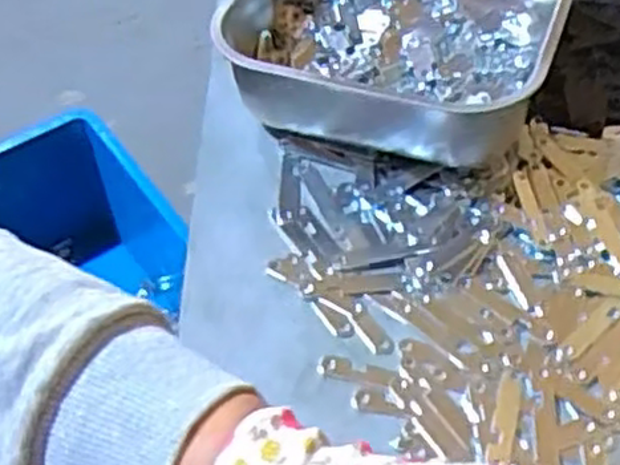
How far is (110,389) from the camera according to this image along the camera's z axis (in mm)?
321

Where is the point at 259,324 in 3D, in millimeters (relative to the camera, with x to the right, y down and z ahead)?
(-24, 43, 433)

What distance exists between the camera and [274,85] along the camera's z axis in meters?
0.46

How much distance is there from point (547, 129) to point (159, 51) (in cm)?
138.3

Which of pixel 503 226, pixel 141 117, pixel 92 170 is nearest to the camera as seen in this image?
pixel 503 226

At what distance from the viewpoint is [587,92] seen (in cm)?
51.6

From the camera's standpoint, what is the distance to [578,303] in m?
0.44

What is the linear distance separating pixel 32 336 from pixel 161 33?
1522 mm

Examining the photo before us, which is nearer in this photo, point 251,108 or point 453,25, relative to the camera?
point 251,108

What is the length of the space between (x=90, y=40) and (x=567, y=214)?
4.861ft

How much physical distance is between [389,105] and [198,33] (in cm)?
137.9

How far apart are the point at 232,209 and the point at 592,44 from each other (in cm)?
24.6

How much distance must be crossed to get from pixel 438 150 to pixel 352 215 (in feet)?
0.18

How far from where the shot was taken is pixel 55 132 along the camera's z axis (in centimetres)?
105.8

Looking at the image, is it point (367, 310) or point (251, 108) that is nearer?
point (367, 310)

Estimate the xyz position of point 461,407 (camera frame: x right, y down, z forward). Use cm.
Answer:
(6.7, 7.8, 40.8)

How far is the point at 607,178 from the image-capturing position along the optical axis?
1.578 ft

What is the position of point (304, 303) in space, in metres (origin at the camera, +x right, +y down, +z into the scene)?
(-0.002, 0.034, 0.440)

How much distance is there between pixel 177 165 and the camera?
1805mm

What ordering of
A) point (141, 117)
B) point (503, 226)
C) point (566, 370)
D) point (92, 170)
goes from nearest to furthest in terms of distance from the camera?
point (566, 370) → point (503, 226) → point (92, 170) → point (141, 117)

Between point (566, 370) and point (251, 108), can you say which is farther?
point (251, 108)

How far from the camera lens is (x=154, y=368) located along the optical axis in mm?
329

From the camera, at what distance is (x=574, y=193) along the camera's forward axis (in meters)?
0.47
